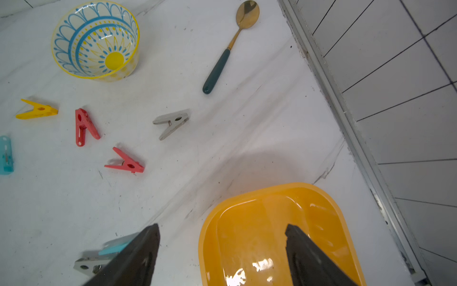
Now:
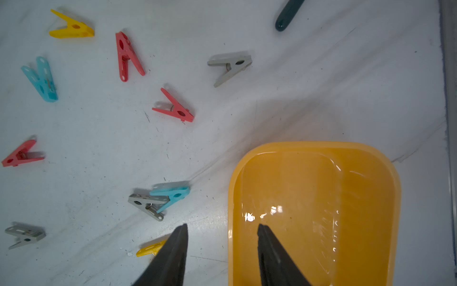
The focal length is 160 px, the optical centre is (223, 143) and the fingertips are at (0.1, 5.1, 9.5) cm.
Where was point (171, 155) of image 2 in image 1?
[123, 207]
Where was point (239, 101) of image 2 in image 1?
[182, 149]
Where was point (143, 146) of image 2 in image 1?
[96, 203]
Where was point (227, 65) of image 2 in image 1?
[169, 122]
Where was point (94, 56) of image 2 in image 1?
[55, 129]
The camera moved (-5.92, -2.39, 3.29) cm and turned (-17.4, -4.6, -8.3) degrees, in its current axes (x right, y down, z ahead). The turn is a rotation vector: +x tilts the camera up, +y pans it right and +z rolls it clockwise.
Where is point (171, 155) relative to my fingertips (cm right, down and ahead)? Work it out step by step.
Match in image 1: (123, 207)
Lens distortion: small
Corrected for the turn = (123, 207) rotated by (17.4, 4.6, 8.3) degrees = (141, 141)
Shift in x = 141 - 171 = -30 px
Pixels from centre = 141 - 223 = -82 px
Depth = (focal length * move right - pixels from centre * move ahead) / shift = (160 * (-5.92) - (-82) * 3.29) / (-30) = (-947.2 - (-269.78)) / (-30) = -677.42 / (-30) = 22.6 cm
Right of the camera = (x - centre x) * depth / focal length = (171 - 223) * 22.6 / 160 = -7.3 cm
Down from the camera = (y - centre y) * depth / focal length = (155 - 143) * 22.6 / 160 = 1.7 cm
From the fingertips = (right, down, depth) - fingertips = (-7.3, 1.7, 22.6) - (0.1, 5.1, 9.5) = (-7.4, -3.4, 13.1) cm
If I closed now, would that point be between the fingertips? no
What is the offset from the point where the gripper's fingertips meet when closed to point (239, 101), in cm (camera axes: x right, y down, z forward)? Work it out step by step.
Match in image 1: (182, 149)
Lens distortion: small
Corrected for the turn = (182, 149) rotated by (17.4, 4.6, 8.3) degrees = (197, 95)
Shift in x = 197 - 239 = -42 px
Pixels from centre = 197 - 223 = -26 px
Depth = (focal length * move right - pixels from centre * move ahead) / shift = (160 * (-5.92) - (-26) * 3.29) / (-42) = (-947.2 - (-85.54)) / (-42) = -861.66 / (-42) = 20.5 cm
Right of the camera: about 2.0 cm
Down from the camera: about -4.9 cm
From the fingertips = (right, down, depth) - fingertips = (2.0, -4.9, 20.5) - (0.1, 5.1, 9.5) = (1.9, -10.0, 11.0) cm
If I closed now, would that point be between the fingertips? no
